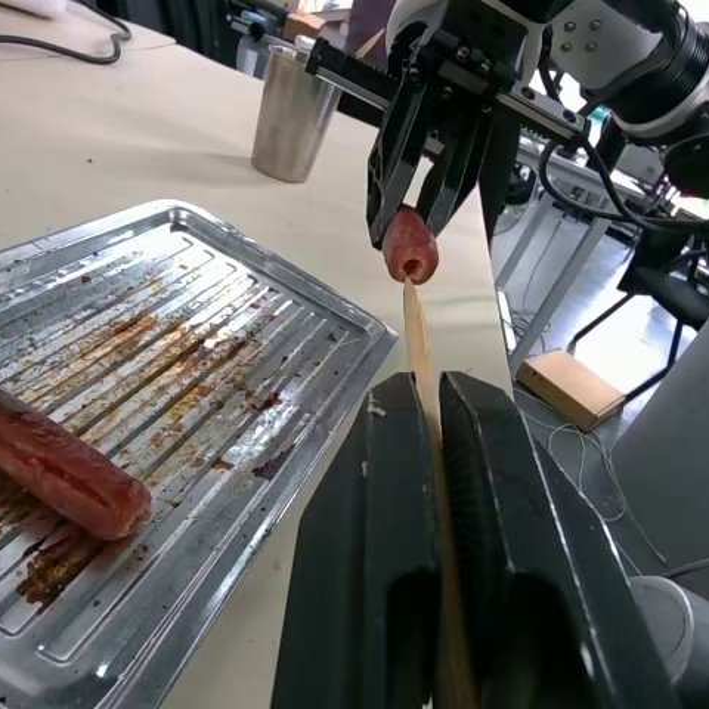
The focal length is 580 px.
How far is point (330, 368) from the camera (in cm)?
26.4
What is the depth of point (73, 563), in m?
0.154
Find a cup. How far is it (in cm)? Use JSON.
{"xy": [294, 114], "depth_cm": 43.7}
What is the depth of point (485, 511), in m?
0.062
